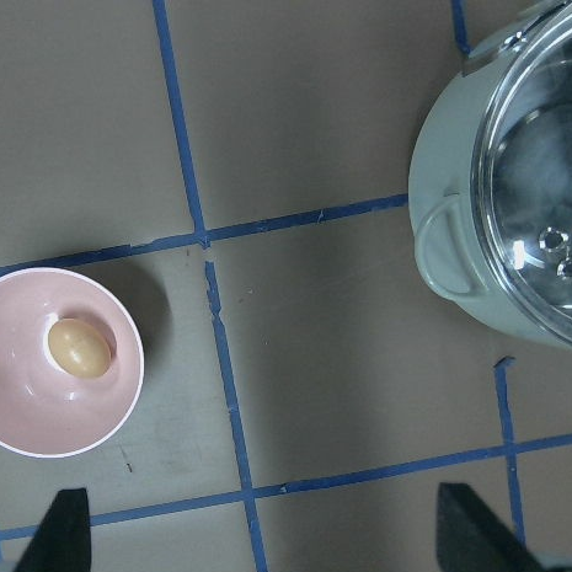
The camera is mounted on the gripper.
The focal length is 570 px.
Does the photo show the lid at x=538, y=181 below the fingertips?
No
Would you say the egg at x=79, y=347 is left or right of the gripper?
Left
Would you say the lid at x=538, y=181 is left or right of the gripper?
Right
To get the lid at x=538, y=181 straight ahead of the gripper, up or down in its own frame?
Up
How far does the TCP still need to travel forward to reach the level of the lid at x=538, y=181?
11.8in
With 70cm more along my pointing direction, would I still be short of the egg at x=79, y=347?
No
